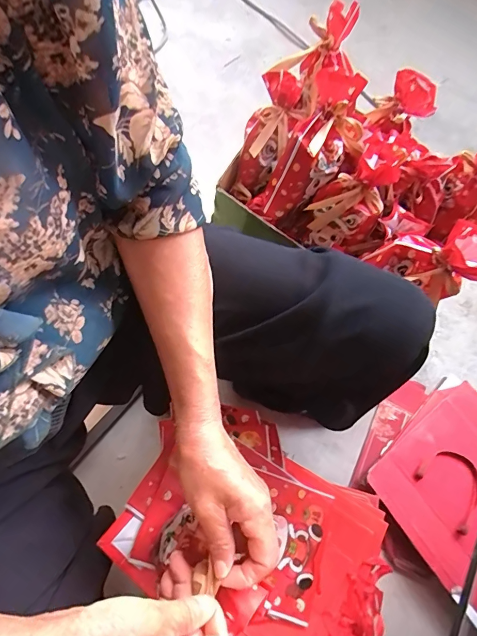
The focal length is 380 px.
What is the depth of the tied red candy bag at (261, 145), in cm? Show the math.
Edge pixels: (289, 71), (245, 203)
True size ≈ 21.2 cm
Size in the image = √((289 − 245)² + (203 − 71)²) = 139 px
Depth = focal length × true size / size in the image = 380 × 21.2 / 139 = 58.0 cm
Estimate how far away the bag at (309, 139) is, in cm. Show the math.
Edge pixels: (359, 73), (278, 228)
True size ≈ 24.8 cm
Size in the image = √((359 − 278)² + (228 − 73)²) = 175 px
Depth = focal length × true size / size in the image = 380 × 24.8 / 175 = 53.9 cm
